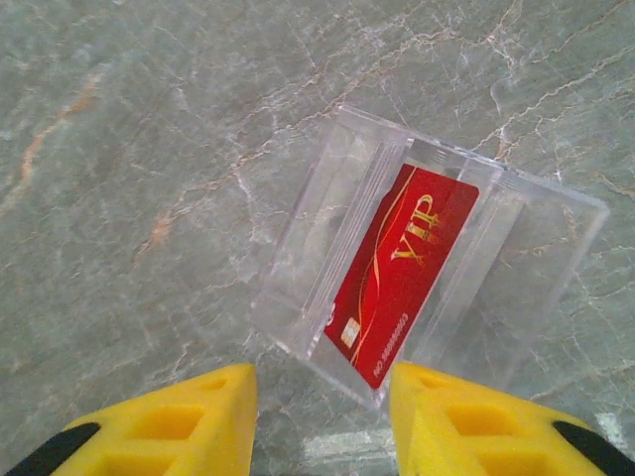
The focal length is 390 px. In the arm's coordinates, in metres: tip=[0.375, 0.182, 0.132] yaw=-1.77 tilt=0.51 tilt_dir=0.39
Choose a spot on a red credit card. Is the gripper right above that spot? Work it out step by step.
Red credit card: pixel (420, 218)
Where the gripper would land: (372, 315)
Error right in the picture ≈ 0.019 m
Error up in the picture ≈ 0.039 m
Picture right, in the arm's axes = (cos(yaw), sin(yaw)) = (cos(-1.77), sin(-1.77)) = (-0.198, -0.980)
Picture up, in the arm's axes = (-sin(yaw), cos(yaw)) = (0.980, -0.198)
Move = error right × picture right + error up × picture up = 0.019 × (-0.198, -0.980) + 0.039 × (0.980, -0.198) = (0.034, -0.026) m
Goal = tip + move = (0.375, 0.182) + (0.034, -0.026) = (0.409, 0.156) m
Length of the move = √(0.034² + (-0.026)²) = 0.043 m
Lined up (within 0.02 m)? 0.043 ≥ 0.02, so no
